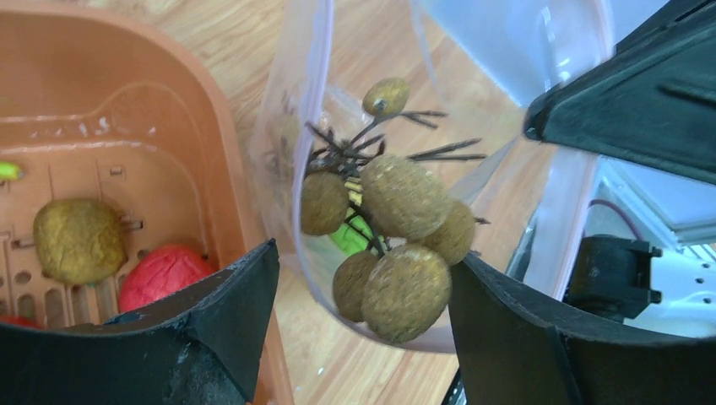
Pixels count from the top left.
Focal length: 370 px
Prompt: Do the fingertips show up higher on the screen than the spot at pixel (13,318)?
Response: yes

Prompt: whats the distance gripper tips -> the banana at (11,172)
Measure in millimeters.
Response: 289 millimetres

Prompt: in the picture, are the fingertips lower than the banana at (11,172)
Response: yes

